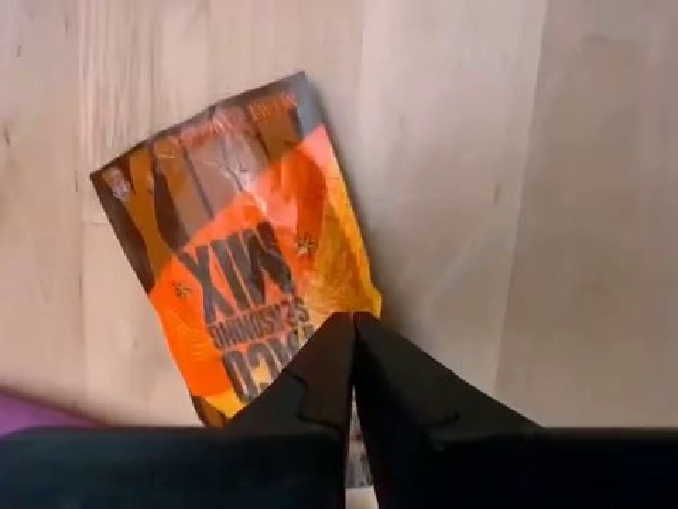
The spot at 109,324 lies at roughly 6.2 inches from the camera.
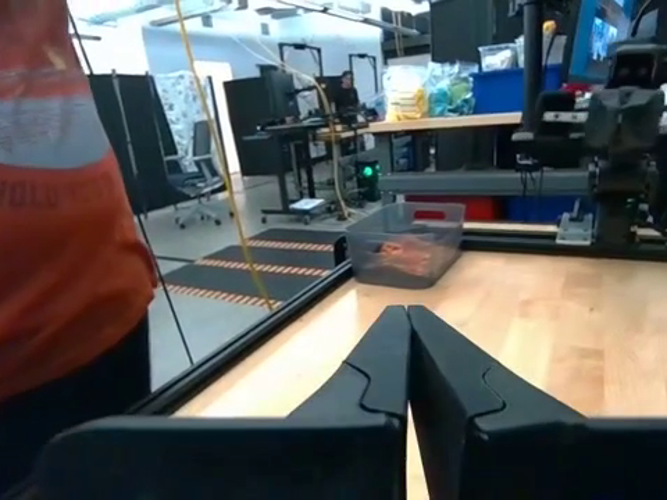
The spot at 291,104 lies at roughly 186.3 inches from the camera.
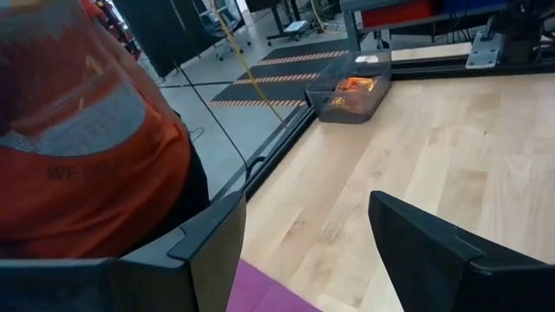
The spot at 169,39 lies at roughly 196.4 inches from the camera.
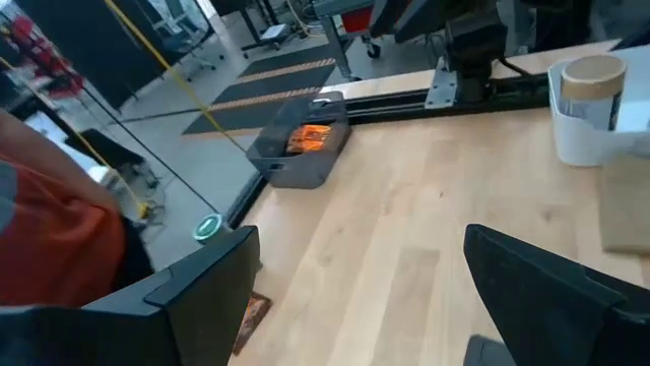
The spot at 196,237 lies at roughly 16.9 inches from the camera.
